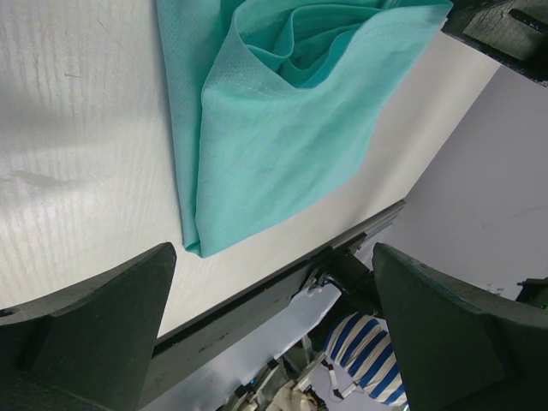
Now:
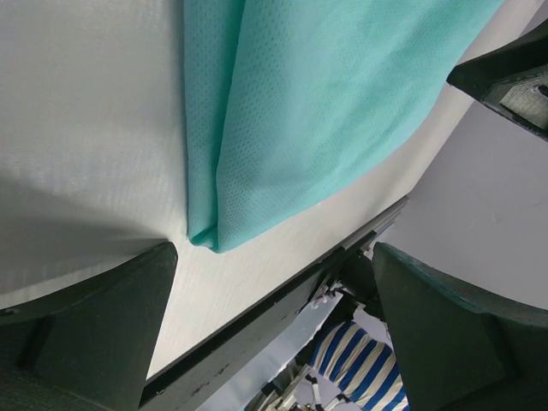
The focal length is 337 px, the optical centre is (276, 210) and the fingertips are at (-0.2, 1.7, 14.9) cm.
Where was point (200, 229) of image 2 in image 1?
[191, 242]
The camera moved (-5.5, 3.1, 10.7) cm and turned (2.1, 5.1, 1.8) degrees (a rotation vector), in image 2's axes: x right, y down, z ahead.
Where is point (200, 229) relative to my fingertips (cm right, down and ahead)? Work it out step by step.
In image 1: (191, 242)
Lens distortion: small
Corrected for the turn = (191, 242) rotated by (-2.1, -5.1, -1.8) degrees = (159, 259)
Parallax in x = 159 - 200 = -41 px
Pixels from centre = 159 - 276 = -117 px
Depth = (focal length * move right - pixels from centre * move ahead) / parallax = (337 * (-5.5) - (-117) * 10.7) / (-41) = (-1853.5 - (-1251.9)) / (-41) = -601.6 / (-41) = 14.7 cm
Right of the camera = (x - centre x) * depth / focal length = (200 - 276) * 14.7 / 337 = -3.3 cm
Down from the camera = (y - centre y) * depth / focal length = (229 - 210) * 14.7 / 337 = 0.8 cm
From the fingertips = (right, down, depth) - fingertips = (-3.3, 0.8, 14.7) - (-0.2, 1.7, 14.9) = (-3.1, -0.9, -0.2) cm
Between the fingers? maybe
